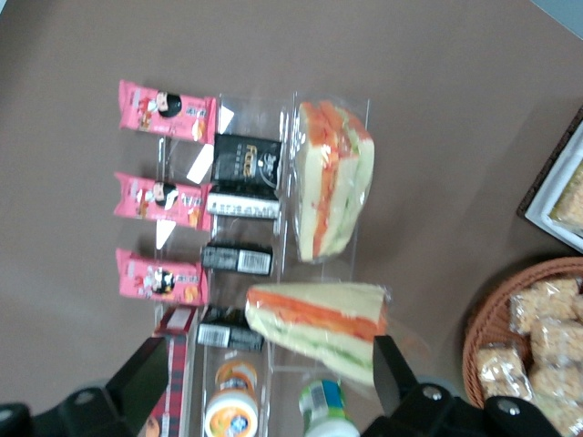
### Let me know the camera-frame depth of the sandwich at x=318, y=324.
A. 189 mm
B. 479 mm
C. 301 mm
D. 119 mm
C

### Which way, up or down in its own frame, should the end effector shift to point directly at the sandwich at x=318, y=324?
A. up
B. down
B

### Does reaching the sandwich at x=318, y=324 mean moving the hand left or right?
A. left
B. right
B

